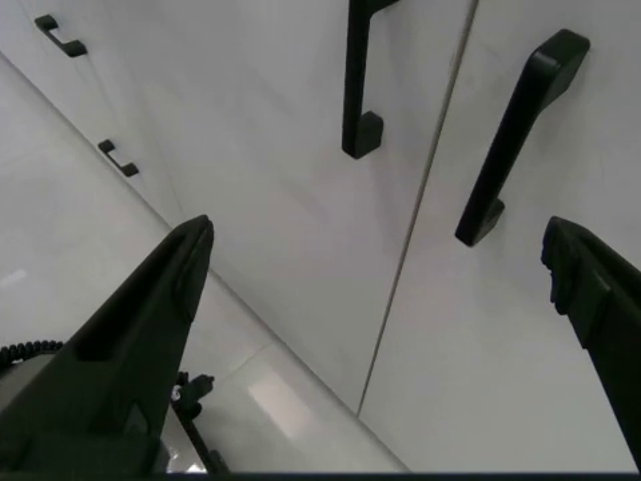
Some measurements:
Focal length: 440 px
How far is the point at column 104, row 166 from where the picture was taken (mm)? 986 millimeters
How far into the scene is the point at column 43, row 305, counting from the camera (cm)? 83.5 centimeters
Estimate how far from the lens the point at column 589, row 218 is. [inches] 6.6 inches
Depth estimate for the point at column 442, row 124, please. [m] 0.204 meters
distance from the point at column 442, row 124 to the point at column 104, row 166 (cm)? 95.3 centimeters
